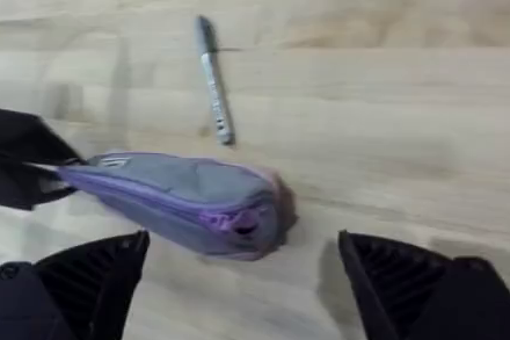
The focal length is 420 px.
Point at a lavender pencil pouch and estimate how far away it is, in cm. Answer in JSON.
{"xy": [203, 201], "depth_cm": 31.8}
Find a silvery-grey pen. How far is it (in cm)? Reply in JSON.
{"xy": [205, 34], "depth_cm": 43.0}
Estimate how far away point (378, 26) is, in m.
0.350
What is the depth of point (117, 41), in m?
0.505
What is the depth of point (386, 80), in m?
0.342
